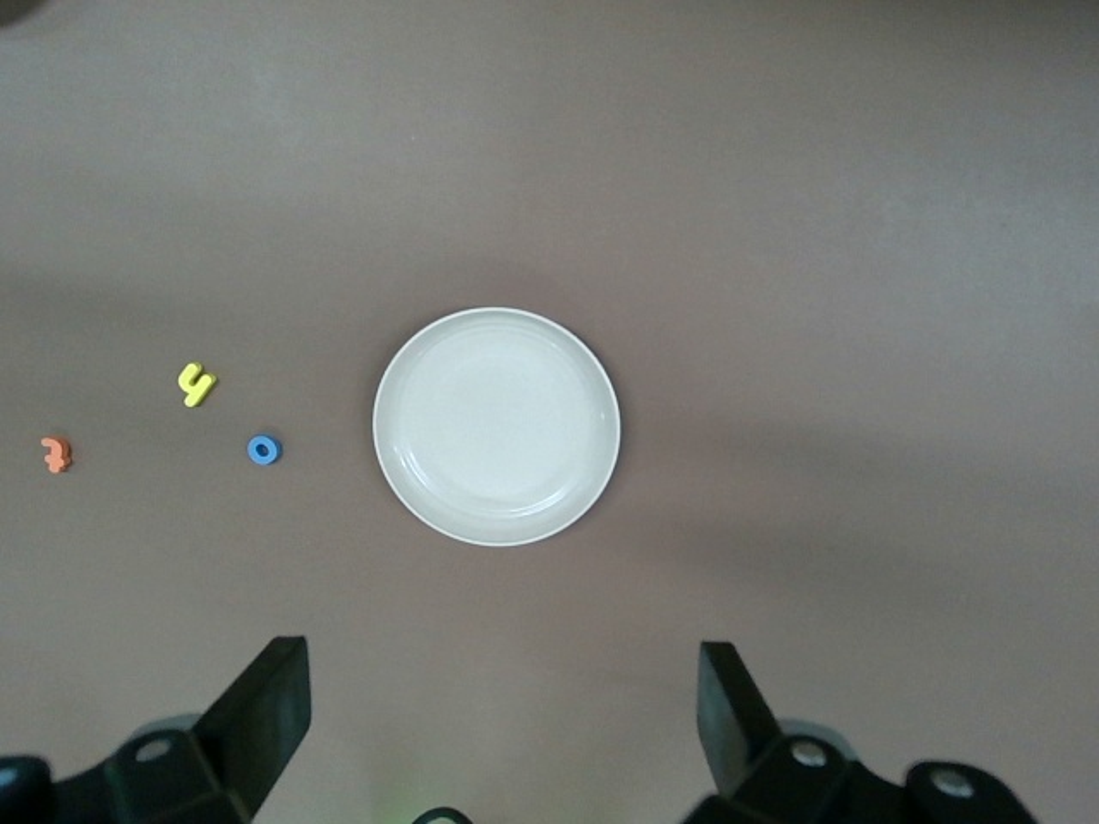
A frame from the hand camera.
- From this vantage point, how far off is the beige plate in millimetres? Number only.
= 554
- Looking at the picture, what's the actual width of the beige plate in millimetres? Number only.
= 200
